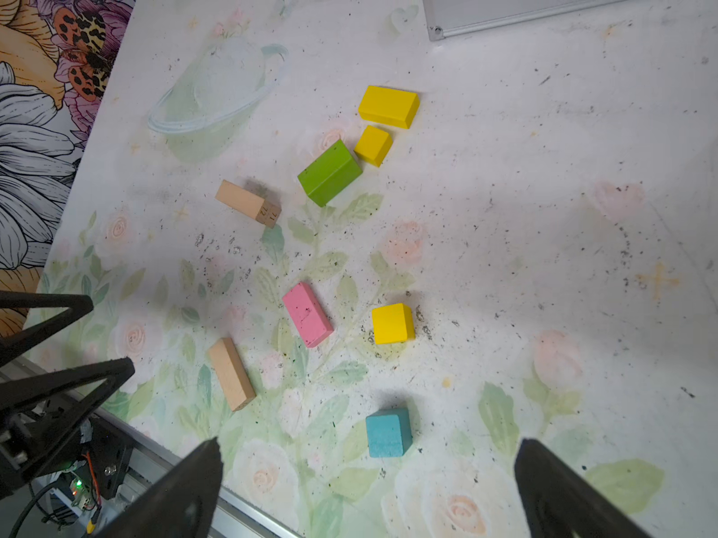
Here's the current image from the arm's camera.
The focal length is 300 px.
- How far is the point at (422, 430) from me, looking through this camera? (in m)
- 0.256 m
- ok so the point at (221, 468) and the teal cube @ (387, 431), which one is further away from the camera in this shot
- The teal cube @ (387, 431)
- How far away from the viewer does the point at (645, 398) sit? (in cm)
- 20.3 cm
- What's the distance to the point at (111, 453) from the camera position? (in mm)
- 385 mm
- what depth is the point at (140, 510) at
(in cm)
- 6.5 cm
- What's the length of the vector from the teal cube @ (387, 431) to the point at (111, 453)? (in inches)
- 15.0 in
